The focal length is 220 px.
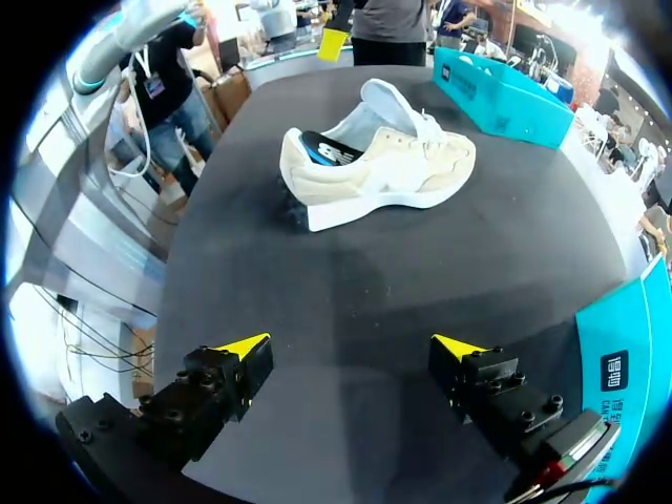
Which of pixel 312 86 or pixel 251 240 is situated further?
pixel 312 86

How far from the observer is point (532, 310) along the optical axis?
8.29 inches

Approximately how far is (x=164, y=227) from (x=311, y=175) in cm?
123.4

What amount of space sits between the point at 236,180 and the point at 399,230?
1.008 ft

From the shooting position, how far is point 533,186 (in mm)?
302

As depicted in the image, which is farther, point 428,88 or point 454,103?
point 428,88

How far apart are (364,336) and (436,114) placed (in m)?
0.498

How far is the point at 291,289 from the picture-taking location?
0.830ft

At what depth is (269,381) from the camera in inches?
8.08

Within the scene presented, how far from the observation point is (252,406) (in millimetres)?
191

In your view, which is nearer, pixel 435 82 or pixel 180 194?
pixel 435 82

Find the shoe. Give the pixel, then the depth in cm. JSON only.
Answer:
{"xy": [410, 168], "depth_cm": 23.9}

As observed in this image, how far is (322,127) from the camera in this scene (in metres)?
0.407

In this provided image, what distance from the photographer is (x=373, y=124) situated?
24.4 centimetres

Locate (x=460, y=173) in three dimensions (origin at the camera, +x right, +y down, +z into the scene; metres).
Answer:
(0.151, -0.117, 0.262)

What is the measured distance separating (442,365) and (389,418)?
146 mm

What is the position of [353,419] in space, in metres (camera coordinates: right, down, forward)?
(0.002, 0.165, 0.183)

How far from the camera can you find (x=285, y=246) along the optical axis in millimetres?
280
